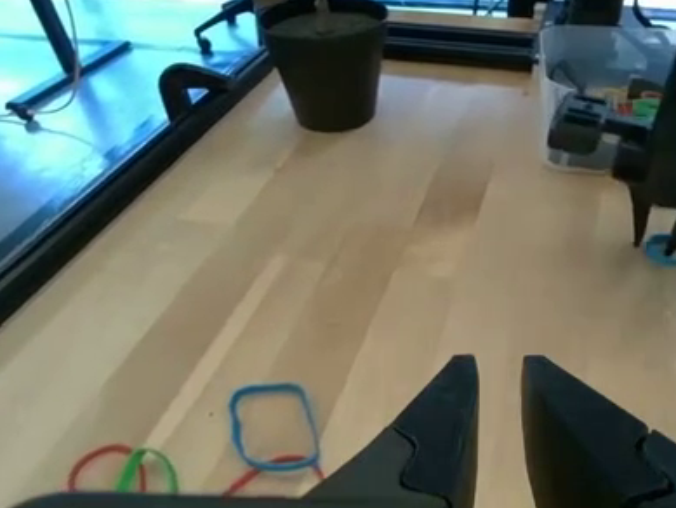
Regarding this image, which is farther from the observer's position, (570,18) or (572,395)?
(570,18)

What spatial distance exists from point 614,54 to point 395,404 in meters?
0.45

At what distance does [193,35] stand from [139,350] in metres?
3.34

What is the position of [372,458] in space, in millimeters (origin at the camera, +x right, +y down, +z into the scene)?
(4, 24, 65)

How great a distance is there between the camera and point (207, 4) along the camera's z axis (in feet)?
12.35

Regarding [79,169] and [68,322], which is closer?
[68,322]

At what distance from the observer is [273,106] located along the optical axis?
63.1cm

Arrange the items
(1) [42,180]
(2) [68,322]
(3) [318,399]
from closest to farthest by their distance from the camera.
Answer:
(3) [318,399] → (2) [68,322] → (1) [42,180]

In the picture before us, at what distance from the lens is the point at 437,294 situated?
38.9 centimetres

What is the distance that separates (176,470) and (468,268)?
0.23 m

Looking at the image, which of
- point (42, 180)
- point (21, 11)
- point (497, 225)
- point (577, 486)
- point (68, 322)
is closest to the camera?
point (577, 486)

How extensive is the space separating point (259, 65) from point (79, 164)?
6.441 feet

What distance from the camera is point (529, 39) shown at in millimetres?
667

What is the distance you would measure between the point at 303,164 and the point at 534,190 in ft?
0.69

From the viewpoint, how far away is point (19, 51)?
3374 millimetres

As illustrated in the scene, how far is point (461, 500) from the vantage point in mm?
66

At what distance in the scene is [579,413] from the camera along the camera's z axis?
73 mm

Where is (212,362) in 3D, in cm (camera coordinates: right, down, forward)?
(-7.7, 6.9, 36.7)

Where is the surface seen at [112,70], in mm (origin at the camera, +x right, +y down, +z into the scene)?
(-1118, -922, 3097)

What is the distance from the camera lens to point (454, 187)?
48.5 cm

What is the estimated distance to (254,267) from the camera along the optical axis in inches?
17.02

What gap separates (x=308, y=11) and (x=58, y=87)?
2766 millimetres
